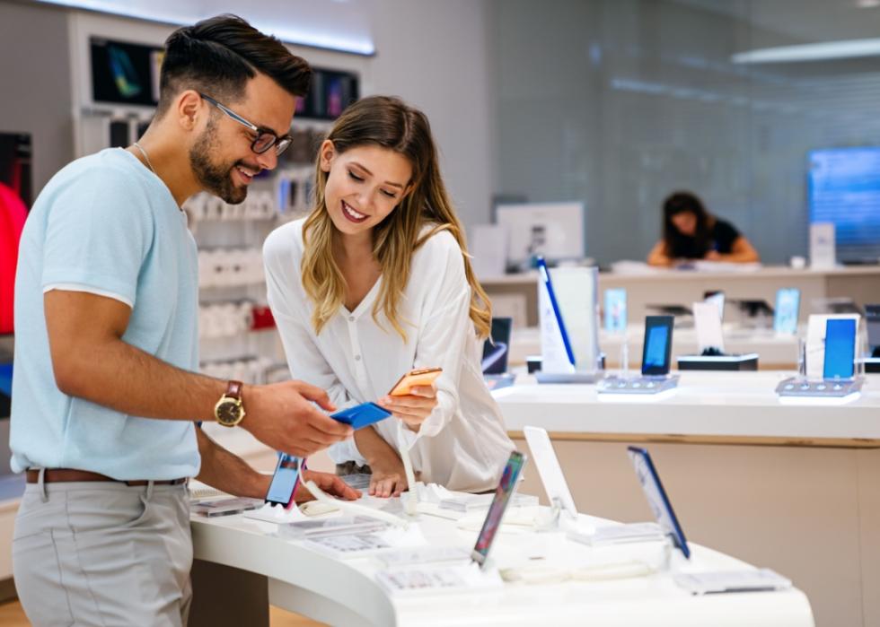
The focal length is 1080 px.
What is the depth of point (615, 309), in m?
5.641
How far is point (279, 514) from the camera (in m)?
2.074
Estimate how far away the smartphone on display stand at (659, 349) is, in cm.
335.2
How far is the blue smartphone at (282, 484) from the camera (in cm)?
210.4
